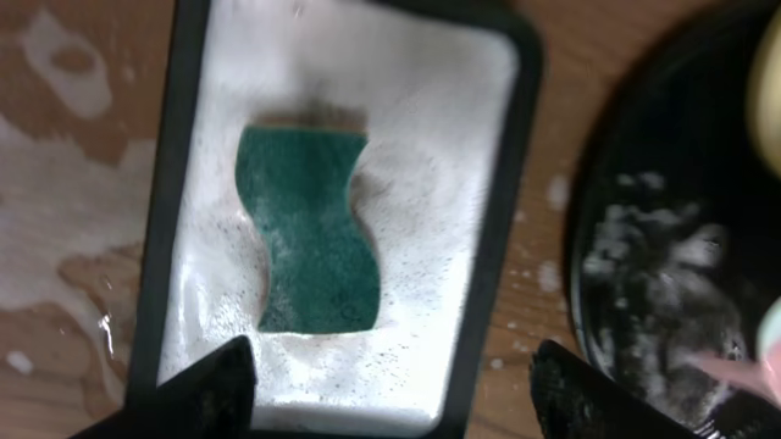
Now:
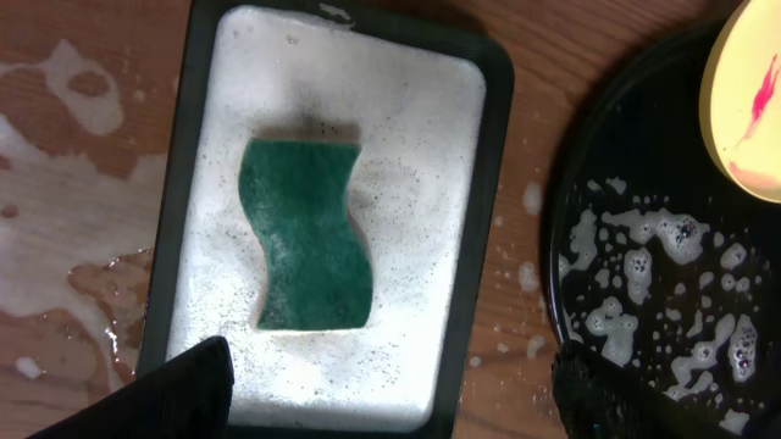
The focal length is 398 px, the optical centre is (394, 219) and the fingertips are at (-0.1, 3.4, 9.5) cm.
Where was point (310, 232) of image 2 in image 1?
[312, 229]
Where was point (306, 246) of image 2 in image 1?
[308, 246]
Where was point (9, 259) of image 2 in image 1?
out of view
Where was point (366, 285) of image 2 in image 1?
[373, 285]
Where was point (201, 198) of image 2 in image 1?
[196, 187]
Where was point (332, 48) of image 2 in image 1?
[341, 19]
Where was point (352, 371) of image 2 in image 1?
[359, 374]
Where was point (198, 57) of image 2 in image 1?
[190, 28]
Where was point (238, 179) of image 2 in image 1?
[235, 169]
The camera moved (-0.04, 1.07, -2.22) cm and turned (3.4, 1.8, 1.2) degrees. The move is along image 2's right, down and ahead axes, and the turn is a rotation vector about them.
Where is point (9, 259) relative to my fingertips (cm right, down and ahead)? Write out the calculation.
Same point in image 1: out of view, so can't triangulate
Estimated depth ≈ 22.9 cm
Right of the camera ≈ -22.5 cm
Down from the camera ≈ 2.3 cm
Offset = (right, down, depth) − fingertips = (-22.5, 2.3, 22.9) − (-0.1, 3.4, 9.5) = (-22.4, -1.1, 13.4) cm
Between the fingers? no
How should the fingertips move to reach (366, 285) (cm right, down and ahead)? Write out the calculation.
Same point in image 1: (373, 285)
Lens distortion: small
Corrected for the turn = (373, 285) rotated by (-3.4, -1.8, -1.2) degrees = (362, 310)
Shift in y = 310 − 285 = 25 px
Pixels from centre = 310 − 219 = 91 px
Depth = (focal length × move down − pixels from centre × move ahead) ÷ shift = (398 × 1.07 − 91 × (-2.22)) ÷ 25 = (425.86 − (-202.02)) ÷ 25 = 627.88 ÷ 25 = 25.1 cm
Right of the camera = (x − centre x) × depth ÷ focal length = (366 − 394) × 25.1 ÷ 398 = -1.8 cm
Down from the camera = (y − centre y) × depth ÷ focal length = (285 − 219) × 25.1 ÷ 398 = 4.2 cm
Offset = (right, down, depth) − fingertips = (-1.8, 4.2, 25.1) − (-0.1, 3.4, 9.5) = (-1.7, 0.8, 15.6) cm
Between the fingers? no
